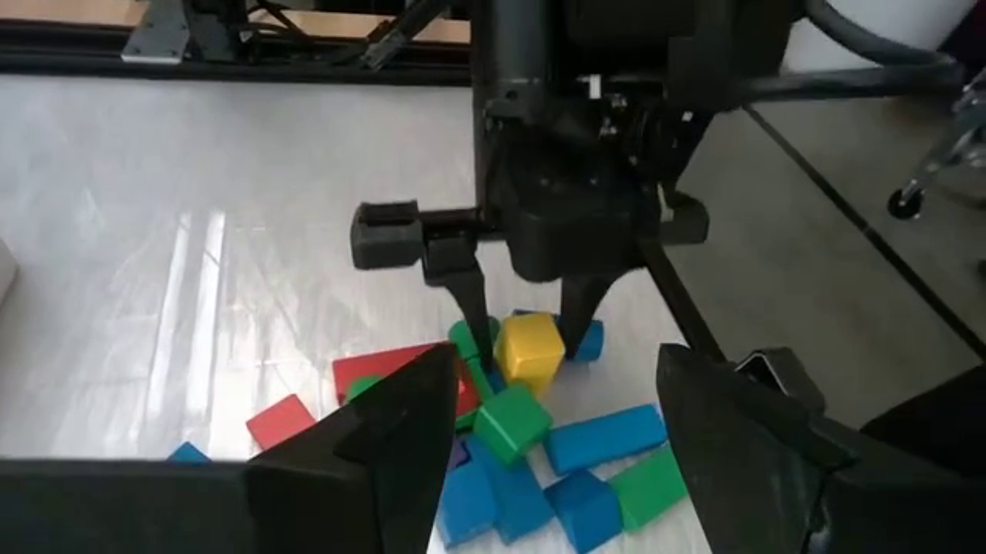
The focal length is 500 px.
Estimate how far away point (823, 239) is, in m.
1.786
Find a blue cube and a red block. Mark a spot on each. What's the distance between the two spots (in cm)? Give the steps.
Blue cube: pixel (583, 499), depth ≈ 27.7 cm
Red block: pixel (285, 417), depth ≈ 27.7 cm
Difference in the image plane ≈ 17.2 cm
Depth difference = 27.7 − 27.7 = 0.0 cm
Total distance = √(difference in the image plane² + depth difference²) = √(17.2² + 0.0²) = 17.2 cm
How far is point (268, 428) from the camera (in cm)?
27.3
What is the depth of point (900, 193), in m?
1.929
